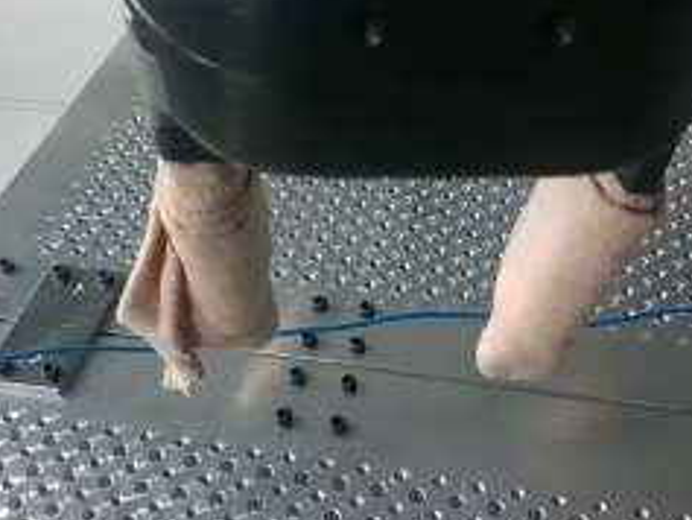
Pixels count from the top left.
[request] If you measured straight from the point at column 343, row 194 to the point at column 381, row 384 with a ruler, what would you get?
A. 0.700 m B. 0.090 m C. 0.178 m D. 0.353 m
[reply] C
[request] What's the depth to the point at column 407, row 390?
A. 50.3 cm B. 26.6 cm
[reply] A
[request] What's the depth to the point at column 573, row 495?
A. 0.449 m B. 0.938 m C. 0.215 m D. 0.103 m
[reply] A
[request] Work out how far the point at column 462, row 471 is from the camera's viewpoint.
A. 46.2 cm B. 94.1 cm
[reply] A
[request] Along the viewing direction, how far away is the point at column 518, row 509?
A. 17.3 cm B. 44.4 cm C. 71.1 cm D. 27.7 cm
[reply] B
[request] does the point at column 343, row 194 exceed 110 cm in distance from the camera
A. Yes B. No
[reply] B
